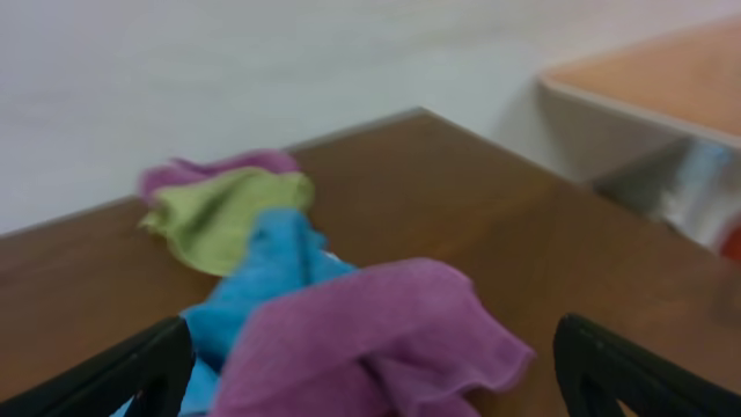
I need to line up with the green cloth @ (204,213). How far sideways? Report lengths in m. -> left 0.174 metres
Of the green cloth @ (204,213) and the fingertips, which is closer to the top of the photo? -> the green cloth @ (204,213)
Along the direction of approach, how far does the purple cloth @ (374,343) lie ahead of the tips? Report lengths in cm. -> around 14.7 centimetres
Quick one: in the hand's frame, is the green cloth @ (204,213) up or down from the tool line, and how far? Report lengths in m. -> down 0.099 metres
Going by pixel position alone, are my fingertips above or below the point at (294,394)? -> above
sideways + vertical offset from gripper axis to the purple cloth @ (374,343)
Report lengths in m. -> right 0.005 metres / down 0.144 metres
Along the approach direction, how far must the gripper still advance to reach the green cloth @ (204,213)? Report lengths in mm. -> around 283 millimetres
